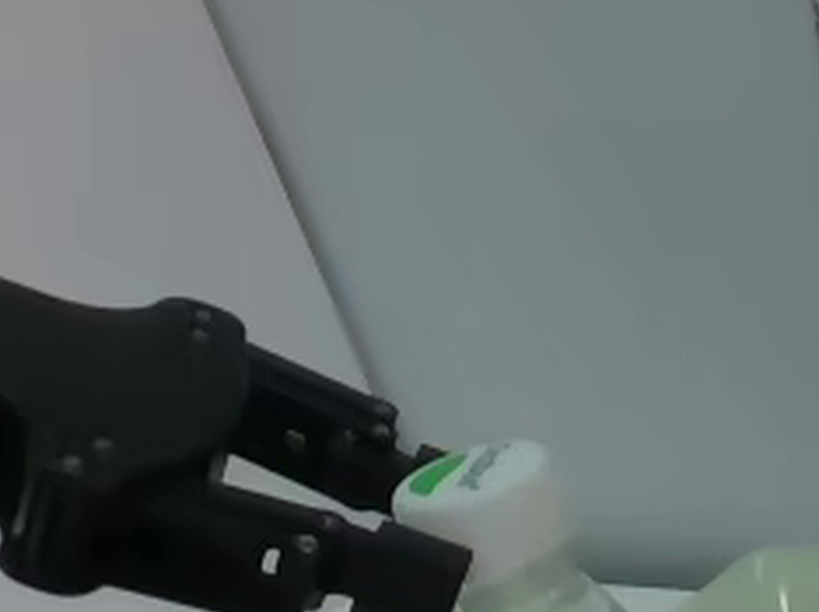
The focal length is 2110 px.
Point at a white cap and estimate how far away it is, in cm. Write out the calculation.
Pixel: (488, 498)
Edge pixels: (429, 533), (558, 490)
Span in the image = √((558 − 429)² + (533 − 490)²) = 136 px
Real span ≈ 2.6 cm
Depth = focal length × real span / span in the image = 2110 × 2.6 / 136 = 40.3 cm
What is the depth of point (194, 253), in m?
0.953
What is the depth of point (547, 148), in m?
0.807
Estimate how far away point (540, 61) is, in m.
0.782
